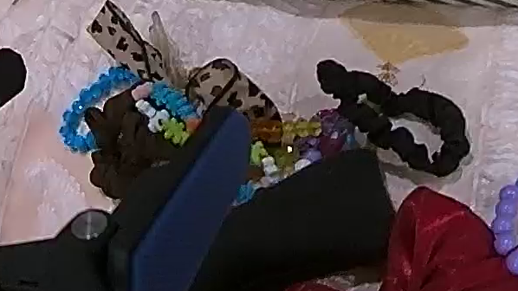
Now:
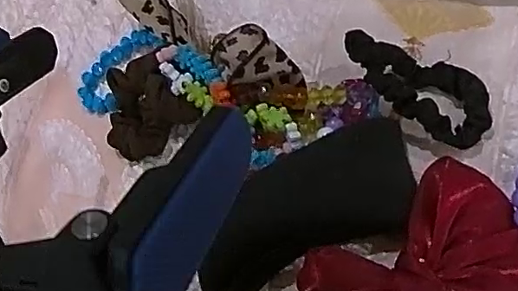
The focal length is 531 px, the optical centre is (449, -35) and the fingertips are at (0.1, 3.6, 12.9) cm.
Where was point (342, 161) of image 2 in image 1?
[321, 193]
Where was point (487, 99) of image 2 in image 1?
[464, 123]
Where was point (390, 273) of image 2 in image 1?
out of view
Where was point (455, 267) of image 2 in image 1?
out of view
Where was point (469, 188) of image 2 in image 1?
[447, 216]
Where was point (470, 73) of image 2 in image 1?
[446, 98]
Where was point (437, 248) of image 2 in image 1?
[417, 280]
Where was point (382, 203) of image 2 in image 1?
[362, 234]
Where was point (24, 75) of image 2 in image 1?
out of view
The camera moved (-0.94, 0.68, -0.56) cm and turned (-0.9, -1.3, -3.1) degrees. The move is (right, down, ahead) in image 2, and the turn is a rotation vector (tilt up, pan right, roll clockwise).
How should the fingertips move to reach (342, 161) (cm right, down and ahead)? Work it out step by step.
Match in image 1: (321, 193)
Lens distortion: too large to triangulate
Depth ≈ 20.7 cm
Right of the camera ≈ -4.4 cm
Down from the camera ≈ 8.2 cm
Offset = (right, down, depth) − fingertips = (-4.4, 8.2, 20.7) − (0.1, 3.6, 12.9) = (-4.5, 4.6, 7.8) cm
Is that point where the fingertips would close? no
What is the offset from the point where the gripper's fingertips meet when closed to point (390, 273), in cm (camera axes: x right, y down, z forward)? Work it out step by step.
Match in image 1: out of view, so can't triangulate
Depth ≈ 17.1 cm
Right of the camera ≈ -2.2 cm
Down from the camera ≈ 11.3 cm
Offset = (right, down, depth) − fingertips = (-2.2, 11.3, 17.1) − (0.1, 3.6, 12.9) = (-2.3, 7.7, 4.2) cm
Is that point where the fingertips would close? no
